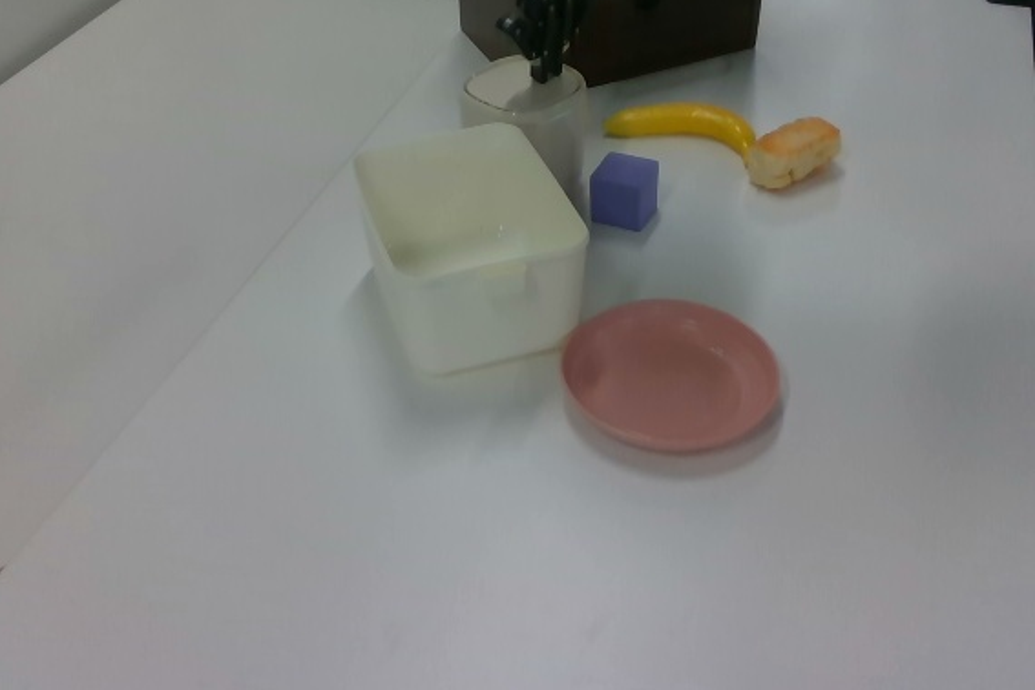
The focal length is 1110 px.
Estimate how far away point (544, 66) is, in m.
1.23
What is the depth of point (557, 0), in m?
1.18
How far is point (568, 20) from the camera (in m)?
1.20
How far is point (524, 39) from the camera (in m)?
1.17
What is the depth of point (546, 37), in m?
1.19
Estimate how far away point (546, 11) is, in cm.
116.8
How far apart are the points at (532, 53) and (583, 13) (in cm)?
7.7
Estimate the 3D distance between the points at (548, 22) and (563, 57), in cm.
7.0
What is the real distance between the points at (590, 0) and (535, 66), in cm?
9.2
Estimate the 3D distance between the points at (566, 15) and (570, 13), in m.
0.005
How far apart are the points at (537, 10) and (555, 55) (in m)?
0.09
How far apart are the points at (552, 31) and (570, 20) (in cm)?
2.7
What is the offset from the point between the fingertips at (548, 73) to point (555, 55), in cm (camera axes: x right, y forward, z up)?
0.7, -1.1, 1.9
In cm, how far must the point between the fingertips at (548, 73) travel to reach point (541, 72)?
2.4
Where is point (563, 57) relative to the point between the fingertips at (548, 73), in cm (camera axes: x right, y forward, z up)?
1.5, -1.7, 1.6
